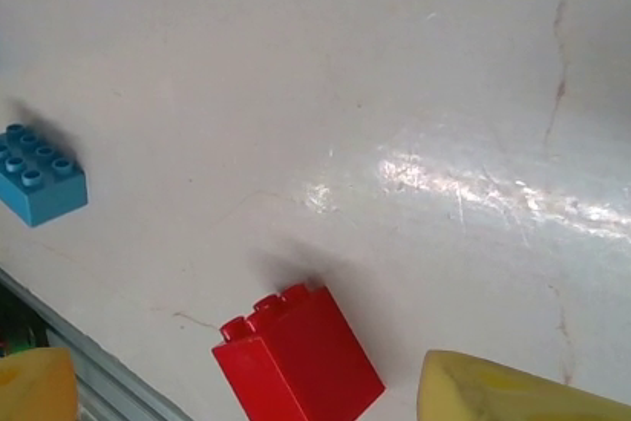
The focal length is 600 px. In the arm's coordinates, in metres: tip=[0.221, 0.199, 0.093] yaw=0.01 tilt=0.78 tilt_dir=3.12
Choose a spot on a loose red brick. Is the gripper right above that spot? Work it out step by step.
Loose red brick: at (299, 366)
Where the gripper would land: (482, 202)
Error right in the picture ≈ -0.035 m
Error up in the picture ≈ -0.061 m
Picture right, in the arm's axes = (cos(yaw), sin(yaw)) = (cos(0.01), sin(0.01)) = (1.000, 0.010)
Picture up, in the arm's axes = (-sin(yaw), cos(yaw)) = (-0.010, 1.000)
Move = error right × picture right + error up × picture up = -0.035 × (1.000, 0.010) + (-0.061) × (-0.010, 1.000) = (-0.034, -0.061) m
New position = tip + move = (0.221, 0.199) + (-0.034, -0.061) = (0.187, 0.138) m
Length of the move = √((-0.034)² + (-0.061)²) = 0.070 m
Lined up (within 0.02 m)? 0.070 ≥ 0.02, so no
